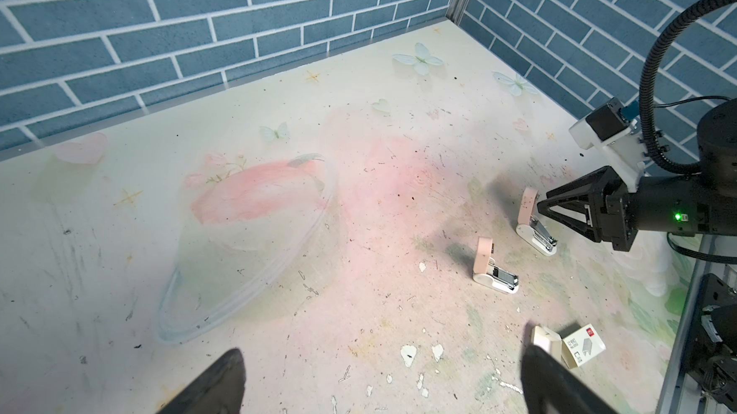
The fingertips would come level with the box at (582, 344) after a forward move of 0.170 m.
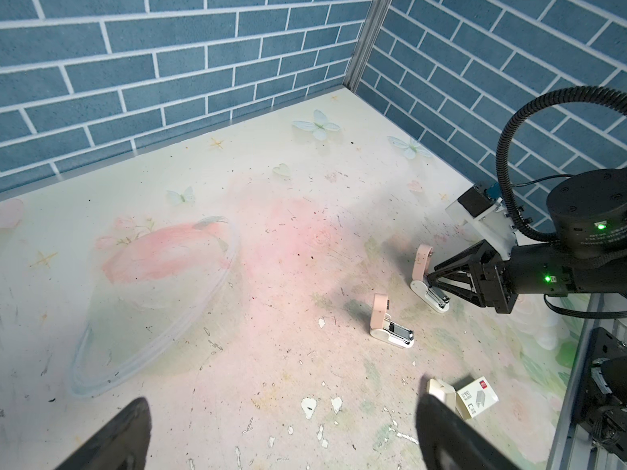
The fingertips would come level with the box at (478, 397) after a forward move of 0.169 m.
